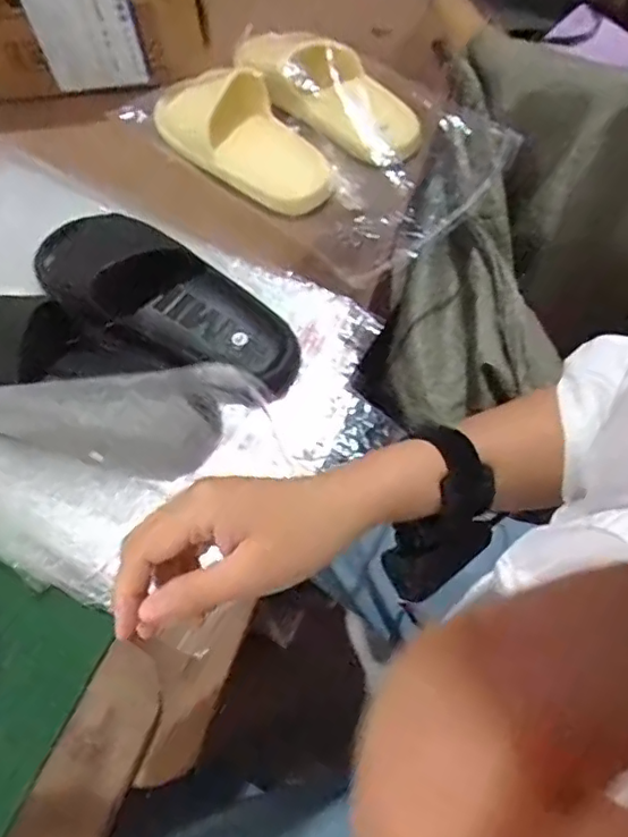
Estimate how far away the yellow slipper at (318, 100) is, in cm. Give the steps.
Opposite edges: (245, 37), (417, 150)
Actual size across the line of sight ≈ 22.4 cm
Size in pixels = sqrt((417 - 245)^2 + (150 - 37)^2) = 206 px
Focal length ≈ 660 px
Depth = focal length * actual size / size in pixels = 660 * 22.4 / 206 = 71.8 cm
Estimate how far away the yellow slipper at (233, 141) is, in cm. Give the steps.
Opposite edges: (191, 79), (298, 217)
Actual size across the line of sight ≈ 18.6 cm
Size in pixels = sqrt((298 - 191)^2 + (217 - 79)^2) = 175 px
Depth = focal length * actual size / size in pixels = 660 * 18.6 / 175 = 70.1 cm
